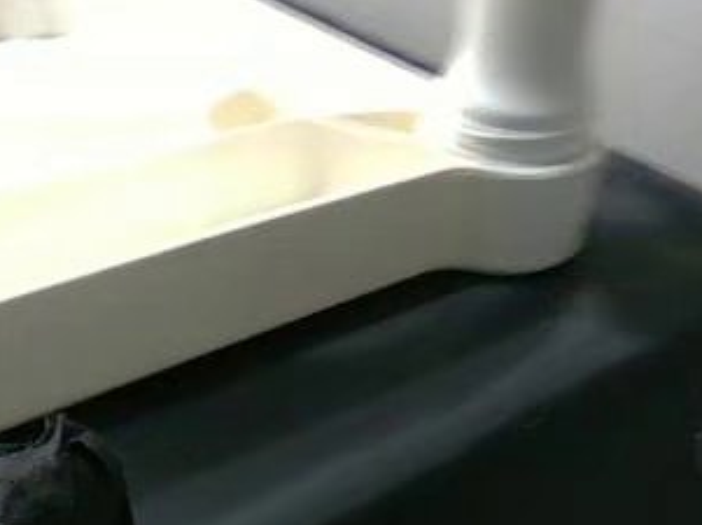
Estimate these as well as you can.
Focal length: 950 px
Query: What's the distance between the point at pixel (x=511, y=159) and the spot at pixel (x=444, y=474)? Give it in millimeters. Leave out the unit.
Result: 106
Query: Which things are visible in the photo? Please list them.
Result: White plastic shelf or tray, white post, dark crumpled item, pale wall.
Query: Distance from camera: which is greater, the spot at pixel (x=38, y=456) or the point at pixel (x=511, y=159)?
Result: point at pixel (x=511, y=159)
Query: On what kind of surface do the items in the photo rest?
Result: A dark, smooth surface.
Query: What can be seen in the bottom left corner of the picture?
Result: It is a dark, crumpled item that resembles fabric or a bag.
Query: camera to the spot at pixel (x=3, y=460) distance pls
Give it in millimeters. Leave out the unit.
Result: 86
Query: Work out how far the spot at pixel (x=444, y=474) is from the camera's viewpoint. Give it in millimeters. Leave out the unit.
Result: 226
